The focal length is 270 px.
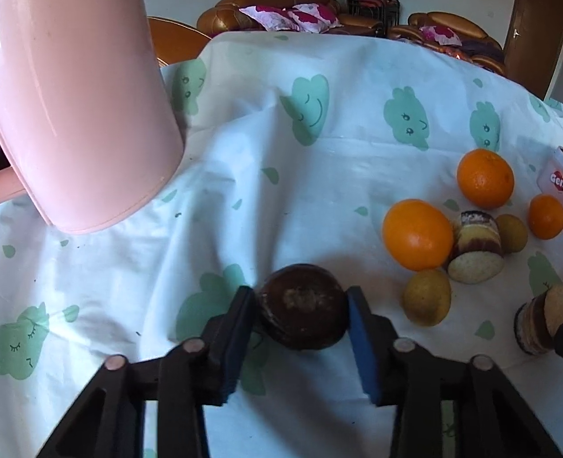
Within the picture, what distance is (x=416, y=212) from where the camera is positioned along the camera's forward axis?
0.121m

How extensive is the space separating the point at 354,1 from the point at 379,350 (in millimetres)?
4354

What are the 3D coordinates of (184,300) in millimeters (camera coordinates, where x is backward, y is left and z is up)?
(-111, 43, -31)

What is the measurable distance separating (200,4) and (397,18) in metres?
2.888

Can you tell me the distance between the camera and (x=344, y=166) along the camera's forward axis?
7.35 inches

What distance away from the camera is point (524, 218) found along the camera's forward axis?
15.3 cm

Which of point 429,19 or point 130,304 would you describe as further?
point 429,19

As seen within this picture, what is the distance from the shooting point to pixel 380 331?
8.3 cm

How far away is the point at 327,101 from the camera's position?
203mm

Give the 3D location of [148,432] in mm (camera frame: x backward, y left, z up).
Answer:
(-79, 57, -84)

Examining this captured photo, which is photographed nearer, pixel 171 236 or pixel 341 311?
pixel 341 311

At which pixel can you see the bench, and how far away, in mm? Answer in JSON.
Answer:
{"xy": [263, 144], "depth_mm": 169}

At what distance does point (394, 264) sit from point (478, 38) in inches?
160.91

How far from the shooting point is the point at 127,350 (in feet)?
0.338

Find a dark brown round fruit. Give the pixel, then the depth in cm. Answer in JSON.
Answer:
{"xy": [303, 313], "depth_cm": 10.1}

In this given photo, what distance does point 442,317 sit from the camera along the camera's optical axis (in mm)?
103

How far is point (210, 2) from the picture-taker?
70.93 inches

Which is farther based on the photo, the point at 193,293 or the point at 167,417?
the point at 193,293

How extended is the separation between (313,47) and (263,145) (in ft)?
0.407
